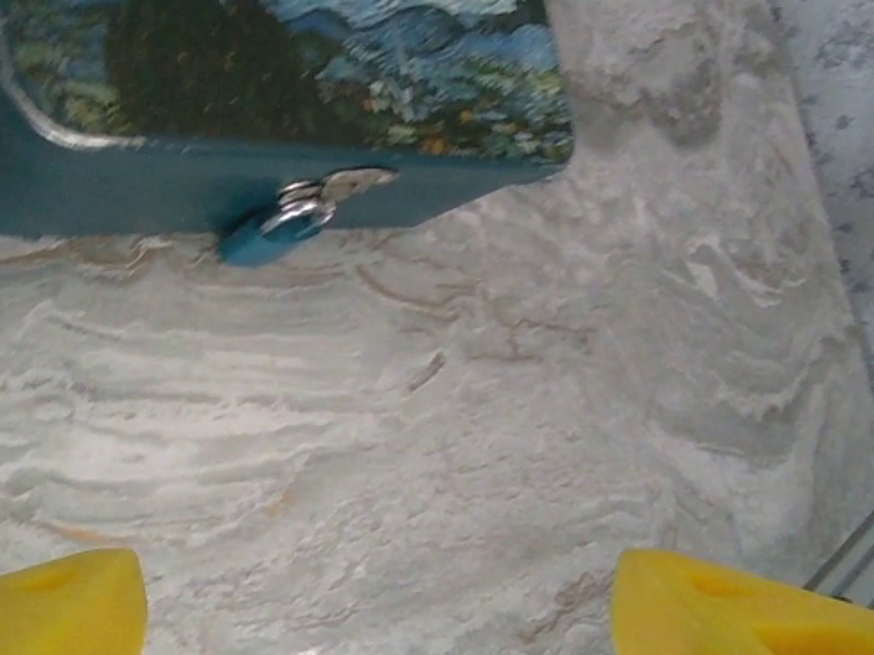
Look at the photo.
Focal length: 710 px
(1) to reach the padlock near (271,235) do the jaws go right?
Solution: no
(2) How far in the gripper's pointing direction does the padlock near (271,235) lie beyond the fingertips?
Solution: The forward distance from the fingertips along the approach axis to the padlock near (271,235) is 0.134 m.
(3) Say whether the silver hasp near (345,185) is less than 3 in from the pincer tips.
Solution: no
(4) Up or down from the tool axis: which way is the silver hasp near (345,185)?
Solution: To aim directly at the silver hasp near (345,185), the end effector must shift, in its own frame, up.
